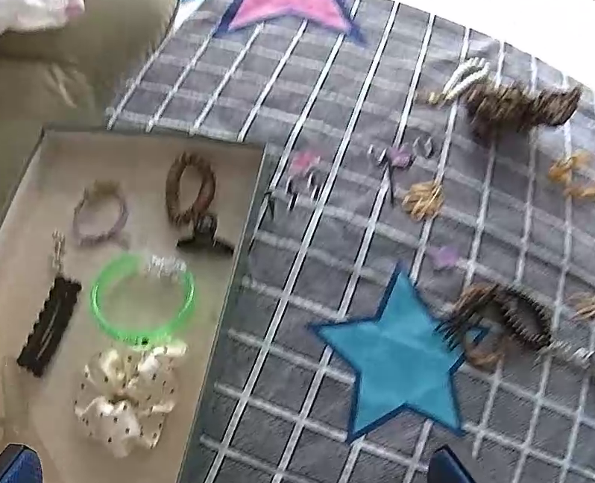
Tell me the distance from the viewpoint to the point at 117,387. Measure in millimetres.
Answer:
It's 281 mm away.
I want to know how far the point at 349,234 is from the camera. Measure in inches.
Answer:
The camera is 14.0 in from the point at 349,234.
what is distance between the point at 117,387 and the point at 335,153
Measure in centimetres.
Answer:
I'd say 25.6 cm.
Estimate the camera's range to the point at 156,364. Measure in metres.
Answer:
It's roughly 0.259 m from the lens.
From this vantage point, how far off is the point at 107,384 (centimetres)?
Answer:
About 28.2 cm.
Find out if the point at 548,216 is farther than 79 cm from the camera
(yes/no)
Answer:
No
